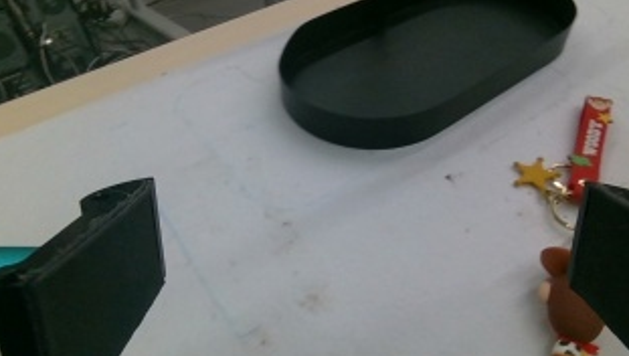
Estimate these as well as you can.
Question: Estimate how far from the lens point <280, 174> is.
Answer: 30.7 cm.

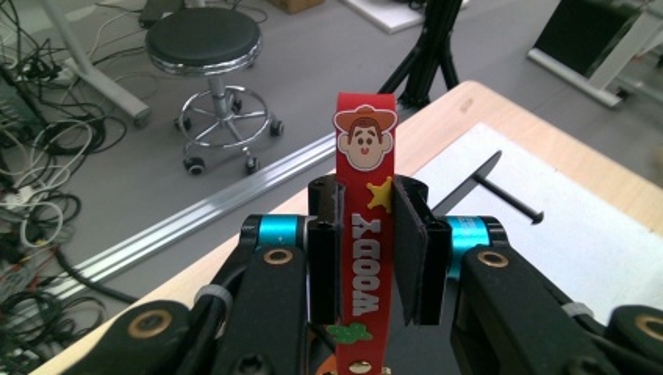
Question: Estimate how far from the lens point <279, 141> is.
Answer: 133.0 cm.

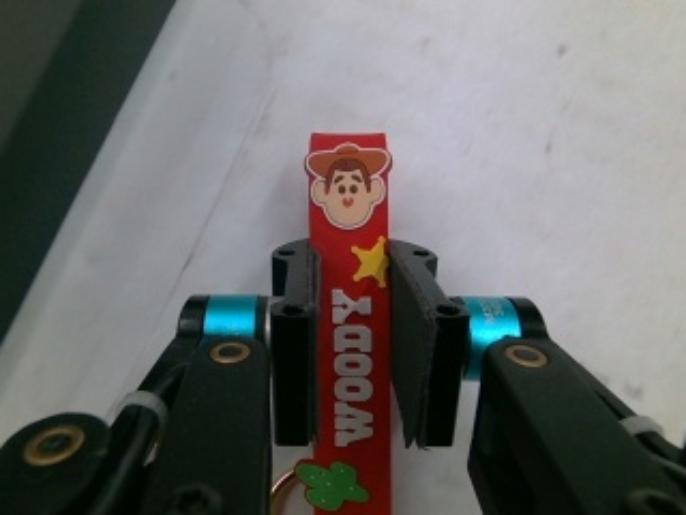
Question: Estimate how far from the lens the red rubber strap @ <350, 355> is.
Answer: 8.6 cm.

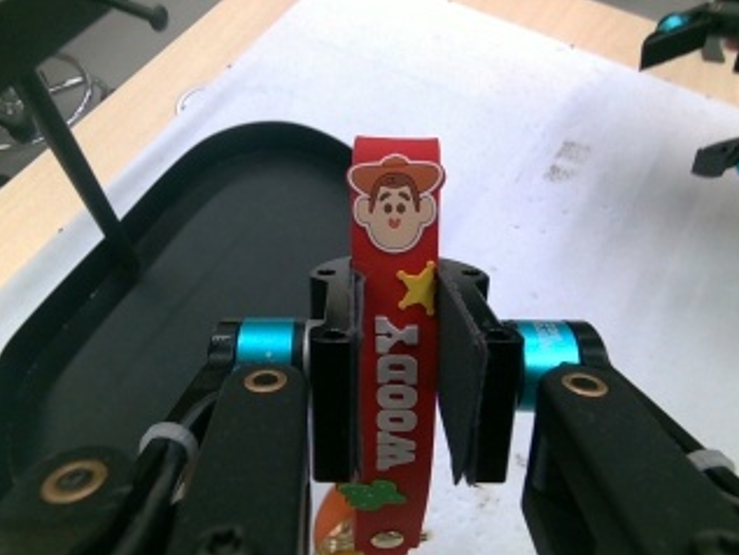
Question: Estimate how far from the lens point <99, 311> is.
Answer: 31.5 cm.

